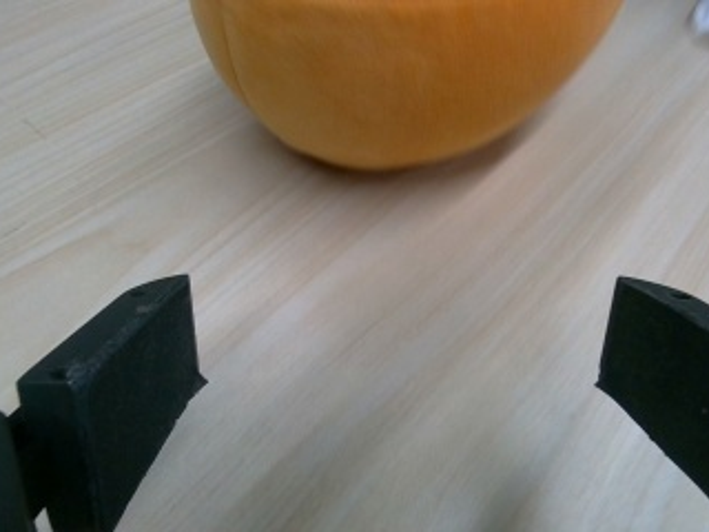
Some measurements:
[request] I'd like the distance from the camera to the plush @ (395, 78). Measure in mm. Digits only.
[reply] 122
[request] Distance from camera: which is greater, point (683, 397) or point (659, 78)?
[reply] point (659, 78)
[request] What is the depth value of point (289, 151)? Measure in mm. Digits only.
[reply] 188
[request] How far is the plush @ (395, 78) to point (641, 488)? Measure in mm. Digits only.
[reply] 118
